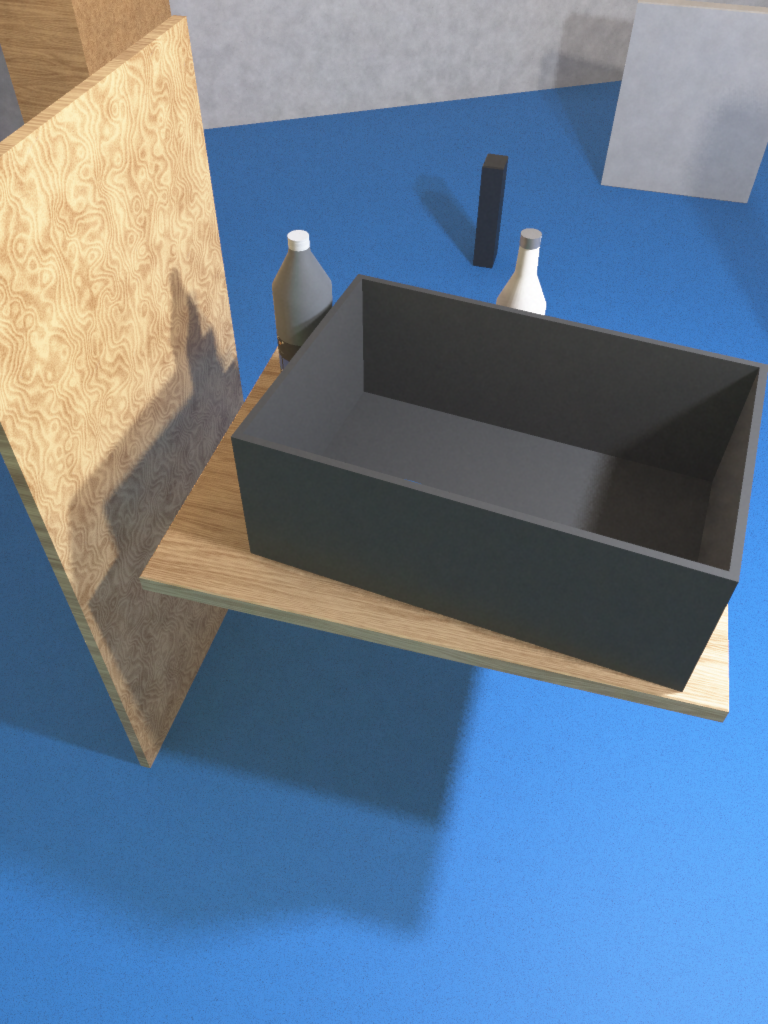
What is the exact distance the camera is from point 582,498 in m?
1.26

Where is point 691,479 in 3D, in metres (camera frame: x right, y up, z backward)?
(0.472, 0.050, -1.285)

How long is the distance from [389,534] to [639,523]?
411 millimetres

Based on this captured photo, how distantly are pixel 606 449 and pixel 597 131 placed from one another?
284.2cm

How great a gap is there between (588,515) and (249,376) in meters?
1.46

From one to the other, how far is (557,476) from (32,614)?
1229 millimetres

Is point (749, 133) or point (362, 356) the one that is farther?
point (749, 133)

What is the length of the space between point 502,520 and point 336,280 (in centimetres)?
203.9

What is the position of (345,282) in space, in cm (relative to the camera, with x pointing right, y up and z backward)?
(-12.9, 76.6, -279.4)

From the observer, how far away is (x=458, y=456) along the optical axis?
51.83 inches

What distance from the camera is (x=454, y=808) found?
156.6 cm

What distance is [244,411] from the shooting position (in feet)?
4.57

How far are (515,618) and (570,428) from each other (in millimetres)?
390

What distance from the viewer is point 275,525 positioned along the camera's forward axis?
1.11 metres

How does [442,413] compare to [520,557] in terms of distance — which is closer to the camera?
[520,557]

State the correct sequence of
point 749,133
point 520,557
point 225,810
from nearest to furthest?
point 520,557
point 225,810
point 749,133

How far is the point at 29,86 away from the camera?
1.97 m

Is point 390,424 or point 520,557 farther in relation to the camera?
point 390,424

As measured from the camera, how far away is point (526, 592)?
1014 millimetres

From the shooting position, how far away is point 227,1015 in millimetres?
1332

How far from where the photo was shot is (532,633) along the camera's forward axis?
1.06 metres

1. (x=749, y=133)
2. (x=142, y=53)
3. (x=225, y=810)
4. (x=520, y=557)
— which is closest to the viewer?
(x=520, y=557)

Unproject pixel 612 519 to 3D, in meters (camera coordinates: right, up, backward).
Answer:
(0.335, -0.011, -1.227)
